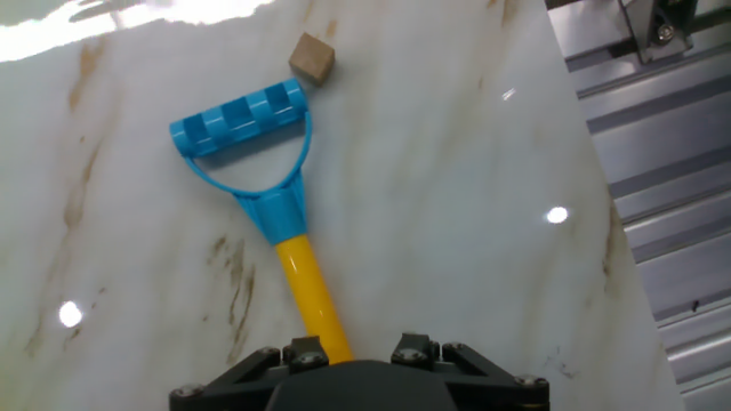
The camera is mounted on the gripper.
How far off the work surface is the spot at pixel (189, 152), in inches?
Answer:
0.7 inches
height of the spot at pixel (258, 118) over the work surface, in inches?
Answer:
0.7 inches
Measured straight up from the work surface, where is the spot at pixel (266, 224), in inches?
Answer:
0.7 inches
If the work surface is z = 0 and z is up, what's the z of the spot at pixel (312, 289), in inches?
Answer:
0.8 inches
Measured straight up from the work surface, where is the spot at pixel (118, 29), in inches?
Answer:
0.0 inches
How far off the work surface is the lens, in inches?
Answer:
11.9 inches
